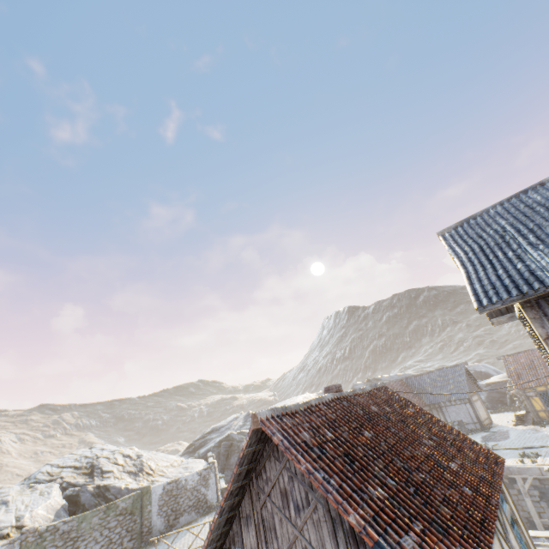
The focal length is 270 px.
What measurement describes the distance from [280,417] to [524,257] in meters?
6.76

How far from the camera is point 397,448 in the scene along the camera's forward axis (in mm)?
7098

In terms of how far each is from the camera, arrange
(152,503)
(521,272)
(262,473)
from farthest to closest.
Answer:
1. (152,503)
2. (262,473)
3. (521,272)

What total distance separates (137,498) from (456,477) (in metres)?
21.3

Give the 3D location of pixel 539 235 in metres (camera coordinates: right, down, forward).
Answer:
(6.38, -0.94, 6.61)

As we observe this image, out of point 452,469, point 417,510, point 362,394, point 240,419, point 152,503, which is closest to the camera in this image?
point 417,510

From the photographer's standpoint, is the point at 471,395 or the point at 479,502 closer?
the point at 479,502

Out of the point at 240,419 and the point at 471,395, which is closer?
the point at 471,395

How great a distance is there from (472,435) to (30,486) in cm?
3622

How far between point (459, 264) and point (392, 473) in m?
5.49

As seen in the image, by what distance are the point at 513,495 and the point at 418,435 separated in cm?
1471

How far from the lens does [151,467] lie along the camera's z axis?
89.1 ft

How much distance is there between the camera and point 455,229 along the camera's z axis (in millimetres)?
8844

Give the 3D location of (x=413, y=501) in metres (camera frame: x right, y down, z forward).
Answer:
(2.73, 4.48, 5.42)

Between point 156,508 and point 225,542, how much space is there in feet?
57.3

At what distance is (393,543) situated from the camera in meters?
4.29

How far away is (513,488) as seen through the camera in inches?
634

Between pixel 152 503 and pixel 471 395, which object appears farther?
pixel 471 395

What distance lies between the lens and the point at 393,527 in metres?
4.61

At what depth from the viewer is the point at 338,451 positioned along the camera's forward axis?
606 cm

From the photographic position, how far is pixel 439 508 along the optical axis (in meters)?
5.55

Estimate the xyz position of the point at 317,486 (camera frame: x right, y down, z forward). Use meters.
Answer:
(0.79, 3.86, 4.98)

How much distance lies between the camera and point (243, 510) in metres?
6.78
